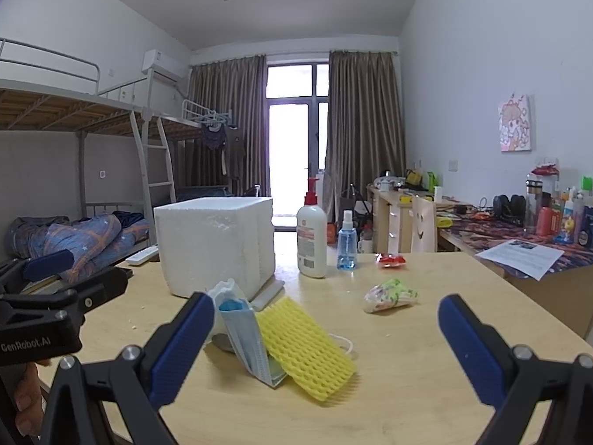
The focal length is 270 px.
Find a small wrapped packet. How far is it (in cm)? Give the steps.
Location: (389, 294)
Edge pixels: (386, 281), (392, 309)
Size in pixels = √((392 - 386)² + (309 - 281)²) = 29 px
Actual size ≈ 4.4 cm
Depth = focal length × actual size / size in pixels = 270 × 4.4 / 29 = 41.0 cm
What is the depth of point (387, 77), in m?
3.467
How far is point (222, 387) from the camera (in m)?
0.224
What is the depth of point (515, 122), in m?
1.110
